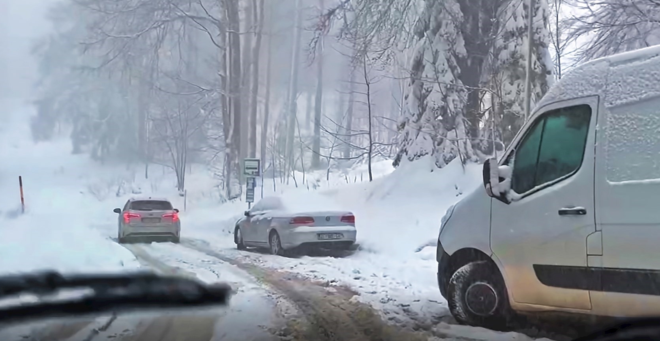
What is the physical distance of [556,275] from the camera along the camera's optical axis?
404 cm

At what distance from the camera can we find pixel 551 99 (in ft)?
15.0

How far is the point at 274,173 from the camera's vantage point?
1011cm

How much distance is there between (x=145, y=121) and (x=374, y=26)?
16.8ft

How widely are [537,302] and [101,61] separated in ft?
11.3

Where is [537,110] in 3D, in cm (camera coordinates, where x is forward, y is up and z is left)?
(472, 42, -146)

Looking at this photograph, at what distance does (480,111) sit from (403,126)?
5.76 ft

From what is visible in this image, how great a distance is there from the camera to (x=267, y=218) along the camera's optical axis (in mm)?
10111

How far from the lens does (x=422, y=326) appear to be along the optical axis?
4.39 m

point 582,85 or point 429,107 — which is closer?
point 582,85

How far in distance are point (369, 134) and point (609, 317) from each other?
7.30 metres

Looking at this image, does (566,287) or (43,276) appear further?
(566,287)

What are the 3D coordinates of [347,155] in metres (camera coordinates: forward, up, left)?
(11.14, 0.25, -0.28)

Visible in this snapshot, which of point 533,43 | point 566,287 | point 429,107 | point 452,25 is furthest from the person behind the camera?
point 429,107

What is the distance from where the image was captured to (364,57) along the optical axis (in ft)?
29.5

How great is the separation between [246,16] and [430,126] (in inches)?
214

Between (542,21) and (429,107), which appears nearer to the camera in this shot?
(542,21)

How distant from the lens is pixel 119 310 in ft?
9.77

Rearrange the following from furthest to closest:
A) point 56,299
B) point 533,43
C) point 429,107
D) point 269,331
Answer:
point 429,107 → point 533,43 → point 269,331 → point 56,299

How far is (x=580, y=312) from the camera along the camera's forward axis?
13.0 feet

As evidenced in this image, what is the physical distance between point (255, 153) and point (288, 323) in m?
5.67

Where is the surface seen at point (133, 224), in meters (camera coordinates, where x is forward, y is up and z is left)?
(5.62, -0.46, 1.66)

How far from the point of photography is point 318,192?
10.6 meters
